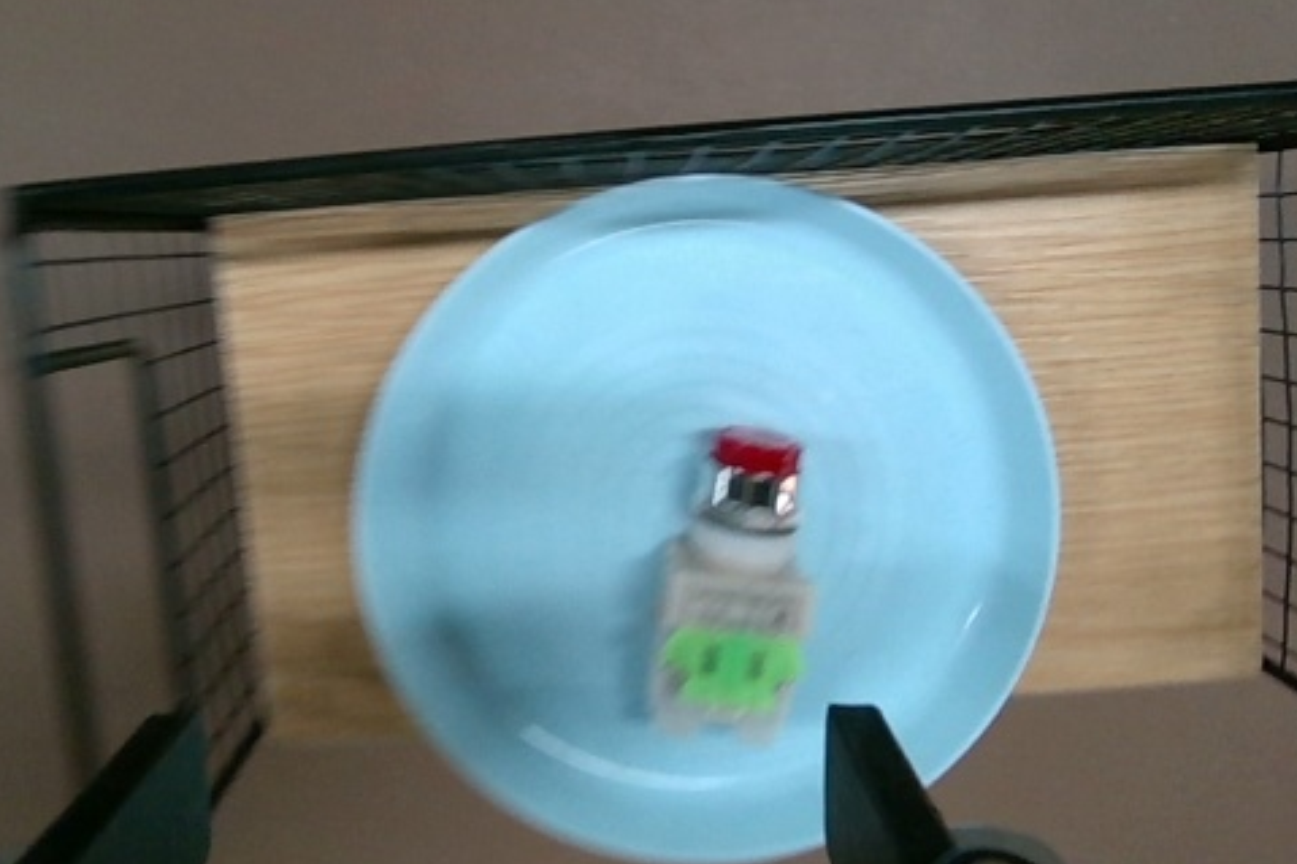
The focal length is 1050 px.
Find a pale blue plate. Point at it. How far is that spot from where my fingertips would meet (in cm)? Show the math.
Where the fingertips would meet: pixel (522, 734), depth ≈ 16.4 cm
Pale blue plate: pixel (553, 404), depth ≈ 27.9 cm
Forward = object depth − fingertip depth = 27.9 − 16.4 = 11.5 cm
Right of the fingertips ≈ 0.1 cm
Down from the fingertips ≈ -4.4 cm
Straight-line distance = √(forward² + right² + down²) = √(11.5² + 0.1² + (-4.4)²) = 12.3 cm
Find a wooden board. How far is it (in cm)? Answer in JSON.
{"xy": [1116, 258], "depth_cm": 27.9}
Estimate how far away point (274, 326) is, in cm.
27.8
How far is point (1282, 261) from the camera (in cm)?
43.9
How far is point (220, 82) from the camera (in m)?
0.441
